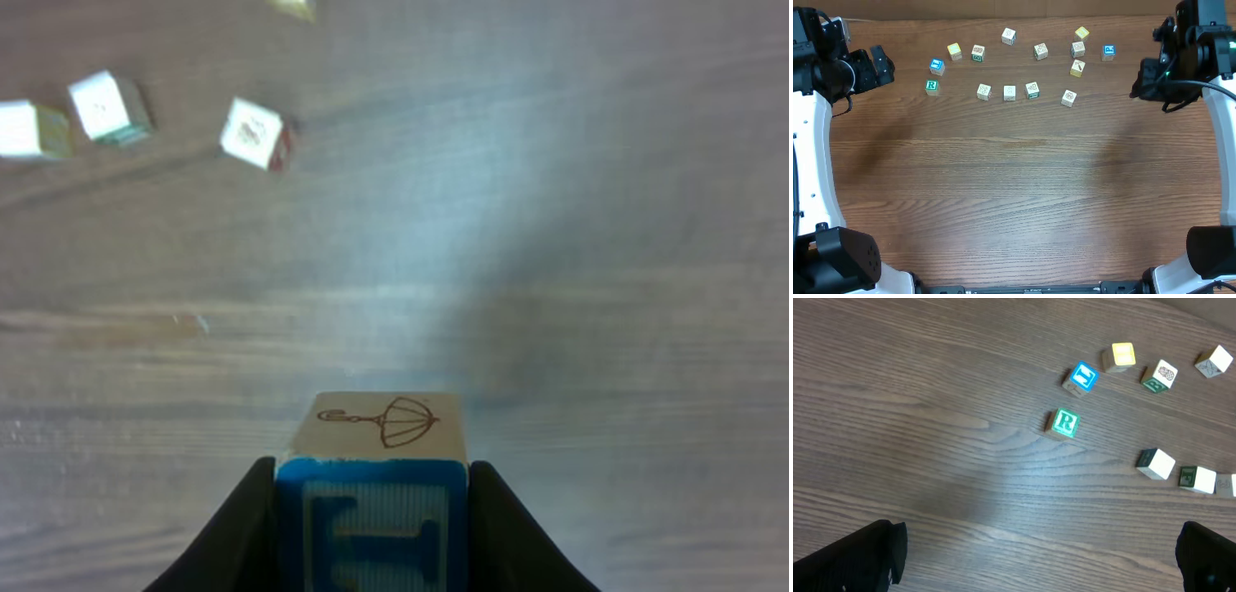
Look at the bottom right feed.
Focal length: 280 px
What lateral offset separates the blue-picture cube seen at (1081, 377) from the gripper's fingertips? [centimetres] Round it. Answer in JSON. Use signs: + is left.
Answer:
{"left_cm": -6}
